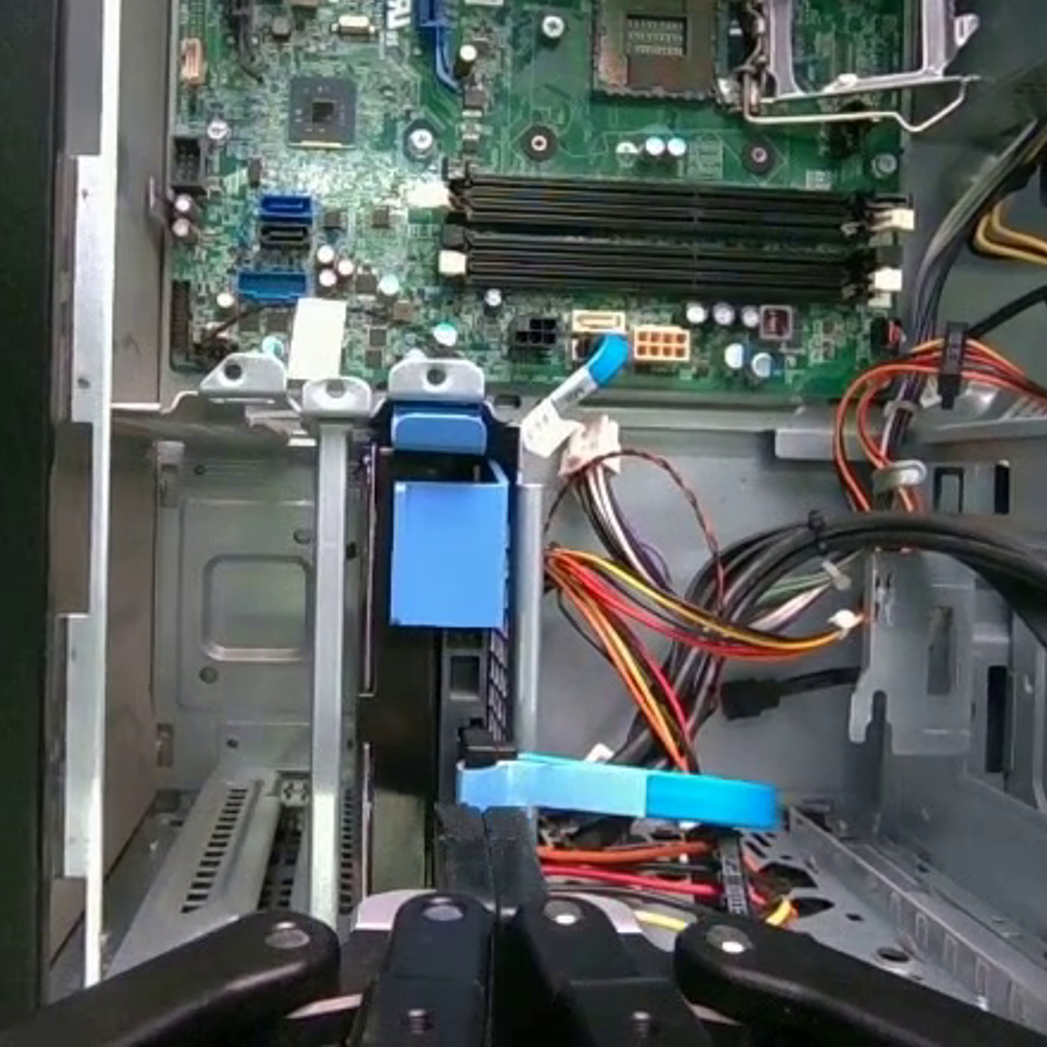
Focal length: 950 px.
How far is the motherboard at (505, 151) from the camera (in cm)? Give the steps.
True span ≈ 24.5 cm
Edges: (170, 151), (900, 151)
Apparent span = 900 - 170 = 730 px
Depth = focal length * true span / apparent span = 950 * 24.5 / 730 = 31.9 cm
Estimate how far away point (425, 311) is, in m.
0.31
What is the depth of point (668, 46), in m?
0.31
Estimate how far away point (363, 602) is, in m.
0.18
